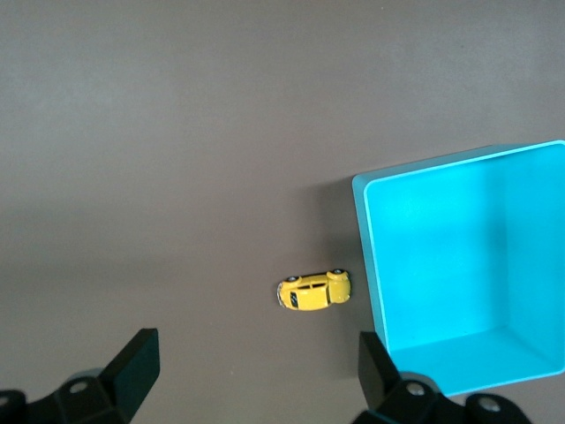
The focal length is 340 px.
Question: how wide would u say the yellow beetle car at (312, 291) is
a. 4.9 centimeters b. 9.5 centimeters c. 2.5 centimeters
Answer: a

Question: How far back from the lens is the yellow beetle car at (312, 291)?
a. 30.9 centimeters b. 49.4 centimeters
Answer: b

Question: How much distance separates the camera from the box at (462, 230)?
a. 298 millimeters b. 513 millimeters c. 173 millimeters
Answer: b

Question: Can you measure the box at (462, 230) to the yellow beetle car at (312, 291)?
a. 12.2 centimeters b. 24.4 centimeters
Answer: b

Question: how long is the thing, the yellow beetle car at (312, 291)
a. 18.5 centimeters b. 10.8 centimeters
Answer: b

